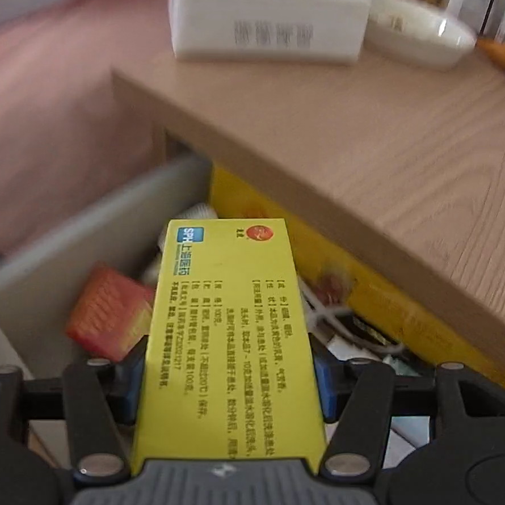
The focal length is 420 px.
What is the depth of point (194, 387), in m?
0.105
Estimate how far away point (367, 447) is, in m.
0.061
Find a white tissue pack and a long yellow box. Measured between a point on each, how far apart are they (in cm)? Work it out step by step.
White tissue pack: at (229, 8), depth ≈ 24.5 cm
Long yellow box: at (229, 384), depth ≈ 10.6 cm
Offset across the image ≈ 19.0 cm
Depth offset = 24.5 - 10.6 = 13.9 cm
Straight-line distance = √(offset across the image² + depth offset²) = √(19.0² + 13.9²) = 23.5 cm
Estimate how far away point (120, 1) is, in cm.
38.5
